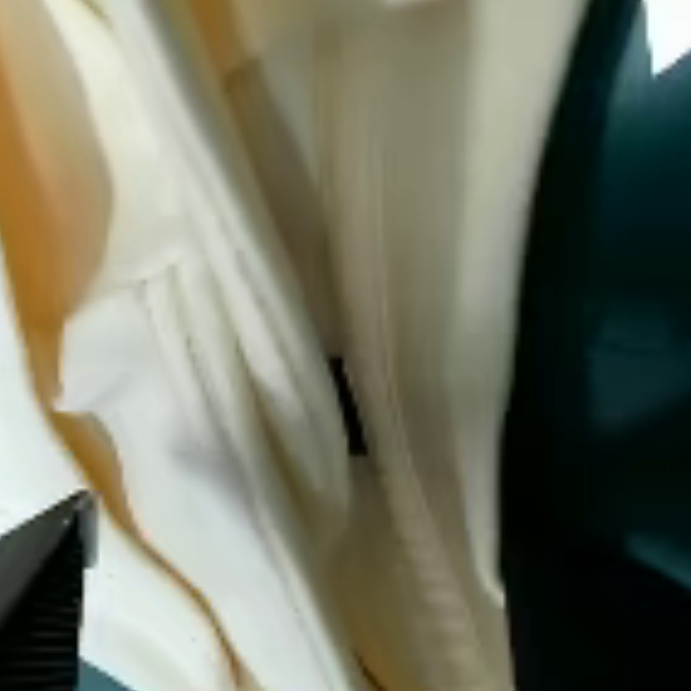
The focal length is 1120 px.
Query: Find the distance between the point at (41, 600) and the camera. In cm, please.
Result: 13.7cm
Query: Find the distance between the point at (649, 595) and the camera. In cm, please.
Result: 12.8cm
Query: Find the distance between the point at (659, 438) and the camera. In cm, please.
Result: 15.0cm
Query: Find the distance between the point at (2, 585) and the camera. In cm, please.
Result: 12.9cm
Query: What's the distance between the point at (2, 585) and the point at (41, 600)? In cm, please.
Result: 0.9cm
